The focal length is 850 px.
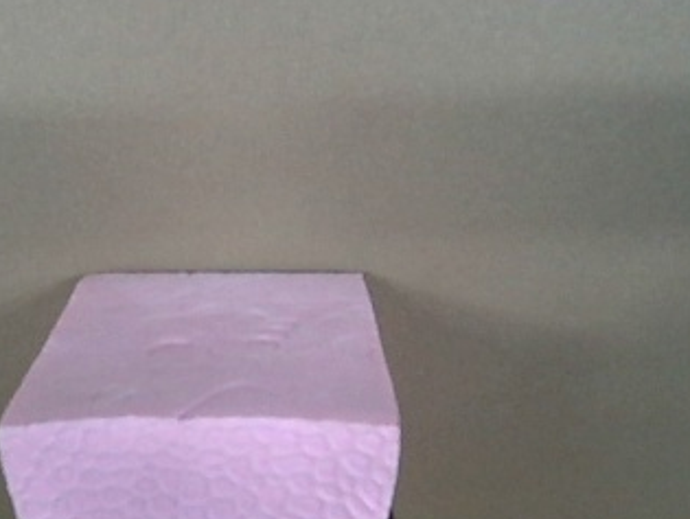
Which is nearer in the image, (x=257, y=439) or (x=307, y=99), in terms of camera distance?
(x=257, y=439)

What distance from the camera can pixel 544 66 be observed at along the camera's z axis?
17.3 cm

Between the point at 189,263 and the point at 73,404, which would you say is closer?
the point at 73,404

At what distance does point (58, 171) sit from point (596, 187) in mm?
111

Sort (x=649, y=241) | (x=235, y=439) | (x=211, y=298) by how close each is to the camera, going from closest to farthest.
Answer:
(x=235, y=439) < (x=211, y=298) < (x=649, y=241)

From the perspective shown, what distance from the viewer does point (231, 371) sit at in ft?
0.453

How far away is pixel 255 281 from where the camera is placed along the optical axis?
6.91 inches

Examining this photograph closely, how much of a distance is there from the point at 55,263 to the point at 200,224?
0.105 ft

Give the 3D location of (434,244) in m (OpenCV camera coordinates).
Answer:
(0.018, -0.003, 0.182)

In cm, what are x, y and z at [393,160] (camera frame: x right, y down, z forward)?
(0.9, -2.0, 17.6)

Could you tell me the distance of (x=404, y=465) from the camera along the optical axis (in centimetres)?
19.6

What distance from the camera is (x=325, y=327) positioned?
15.6 cm

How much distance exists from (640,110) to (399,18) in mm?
53

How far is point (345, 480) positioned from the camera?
0.128 m

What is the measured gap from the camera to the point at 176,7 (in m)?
0.162

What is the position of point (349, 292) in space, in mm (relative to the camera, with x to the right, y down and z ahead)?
(0, 7, 172)

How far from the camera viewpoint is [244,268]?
0.179 metres

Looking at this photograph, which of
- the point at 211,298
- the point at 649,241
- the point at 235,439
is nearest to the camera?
the point at 235,439

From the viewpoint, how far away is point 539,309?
0.188 meters

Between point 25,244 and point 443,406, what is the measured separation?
98 mm

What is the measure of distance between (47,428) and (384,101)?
0.092 meters

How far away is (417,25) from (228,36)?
0.037 metres

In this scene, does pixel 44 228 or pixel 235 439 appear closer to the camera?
pixel 235 439
